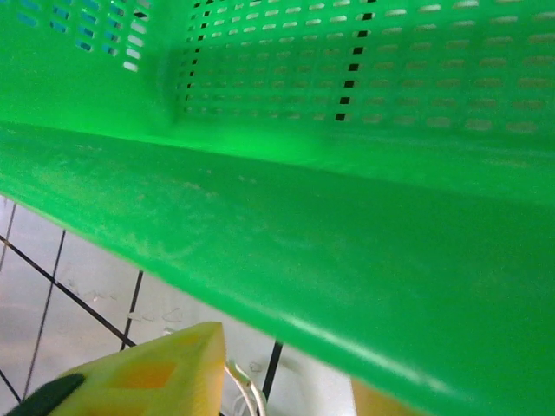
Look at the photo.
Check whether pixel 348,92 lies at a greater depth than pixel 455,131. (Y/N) Y.
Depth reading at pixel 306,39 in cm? 14.7
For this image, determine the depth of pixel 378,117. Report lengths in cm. 12.7
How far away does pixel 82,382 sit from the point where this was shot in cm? 6.2
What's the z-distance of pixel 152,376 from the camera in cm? 7.3
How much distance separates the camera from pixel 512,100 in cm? 10.4
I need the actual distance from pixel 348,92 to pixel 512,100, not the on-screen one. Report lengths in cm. 5.5
